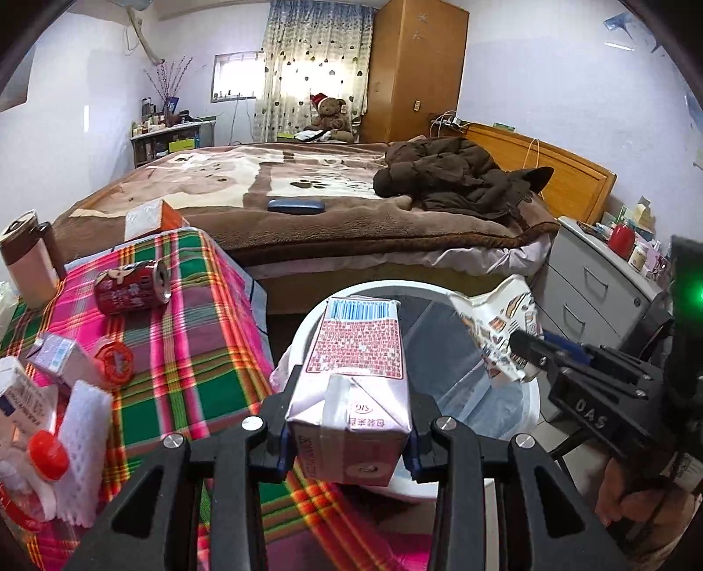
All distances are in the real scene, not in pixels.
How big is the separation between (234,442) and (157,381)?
16.8 cm

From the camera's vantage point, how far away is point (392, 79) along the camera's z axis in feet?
4.748

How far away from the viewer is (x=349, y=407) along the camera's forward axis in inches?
3.18

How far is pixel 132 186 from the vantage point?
0.726 metres

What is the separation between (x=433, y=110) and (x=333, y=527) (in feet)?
7.398

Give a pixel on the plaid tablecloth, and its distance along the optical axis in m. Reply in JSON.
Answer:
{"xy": [185, 342], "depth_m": 0.212}

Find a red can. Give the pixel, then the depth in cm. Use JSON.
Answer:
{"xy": [132, 287], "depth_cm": 20.7}

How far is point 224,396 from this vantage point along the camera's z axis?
0.597ft

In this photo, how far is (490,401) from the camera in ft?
0.875

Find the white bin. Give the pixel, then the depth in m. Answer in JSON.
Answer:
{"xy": [308, 325], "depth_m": 0.248}

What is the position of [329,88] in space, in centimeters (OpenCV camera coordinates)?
(-16.5, -198.9, 192.2)

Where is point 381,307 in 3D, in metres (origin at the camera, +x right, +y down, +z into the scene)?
(0.015, 0.002, 0.123)

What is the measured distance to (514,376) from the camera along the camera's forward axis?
5.82 inches

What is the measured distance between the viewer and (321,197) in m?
0.738

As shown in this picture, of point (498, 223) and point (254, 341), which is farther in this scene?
point (498, 223)

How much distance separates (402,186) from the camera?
30.14 inches

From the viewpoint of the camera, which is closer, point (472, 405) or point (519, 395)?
point (519, 395)

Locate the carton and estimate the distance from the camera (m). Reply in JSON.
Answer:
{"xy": [352, 395], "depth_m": 0.085}

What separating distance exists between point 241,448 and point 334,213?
0.583m

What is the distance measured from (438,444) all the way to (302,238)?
0.511 metres

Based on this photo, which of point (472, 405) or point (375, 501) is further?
point (472, 405)
